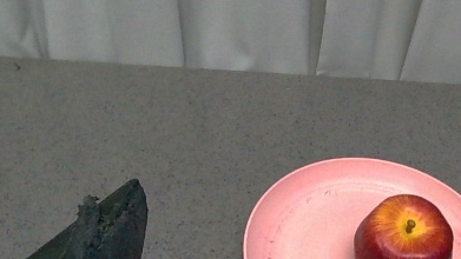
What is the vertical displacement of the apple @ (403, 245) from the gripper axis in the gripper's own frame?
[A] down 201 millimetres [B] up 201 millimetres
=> [A]
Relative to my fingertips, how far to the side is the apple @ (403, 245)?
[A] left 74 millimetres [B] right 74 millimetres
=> [B]
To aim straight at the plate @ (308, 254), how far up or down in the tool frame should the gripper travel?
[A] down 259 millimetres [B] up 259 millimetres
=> [A]
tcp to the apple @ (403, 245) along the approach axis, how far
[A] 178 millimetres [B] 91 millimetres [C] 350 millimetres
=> [A]
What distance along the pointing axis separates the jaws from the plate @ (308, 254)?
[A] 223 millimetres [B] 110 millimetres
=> [A]
